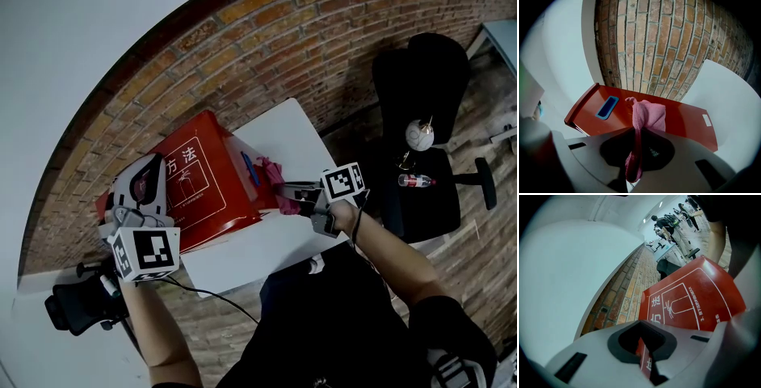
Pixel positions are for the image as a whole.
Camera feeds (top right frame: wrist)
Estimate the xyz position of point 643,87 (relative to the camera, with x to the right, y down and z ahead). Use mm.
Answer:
(39, -97, 453)

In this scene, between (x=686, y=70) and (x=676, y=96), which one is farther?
(x=676, y=96)

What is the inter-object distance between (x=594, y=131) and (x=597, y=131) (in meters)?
0.010

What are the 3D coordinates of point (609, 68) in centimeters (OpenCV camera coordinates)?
(-22.5, -24.9, 38.7)

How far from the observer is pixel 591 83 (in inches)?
14.01

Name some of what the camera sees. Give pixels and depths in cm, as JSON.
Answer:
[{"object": "pink cloth", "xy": [649, 115], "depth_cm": 11.2}, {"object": "blue handle pocket", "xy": [606, 107], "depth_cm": 14.8}]

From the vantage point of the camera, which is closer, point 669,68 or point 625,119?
point 625,119

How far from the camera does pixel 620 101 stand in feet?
0.551

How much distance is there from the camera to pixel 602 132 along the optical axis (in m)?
0.105

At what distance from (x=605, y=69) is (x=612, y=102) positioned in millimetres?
405

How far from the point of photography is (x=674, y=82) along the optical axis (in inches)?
13.89

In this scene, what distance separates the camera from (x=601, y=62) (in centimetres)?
35.9

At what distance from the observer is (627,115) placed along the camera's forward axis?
0.449 ft

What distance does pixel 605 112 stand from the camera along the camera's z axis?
13.7 centimetres

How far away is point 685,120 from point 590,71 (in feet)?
1.765

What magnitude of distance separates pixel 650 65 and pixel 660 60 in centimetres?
6.9

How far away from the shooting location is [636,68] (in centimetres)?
35.3

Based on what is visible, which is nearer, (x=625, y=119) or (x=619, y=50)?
(x=625, y=119)
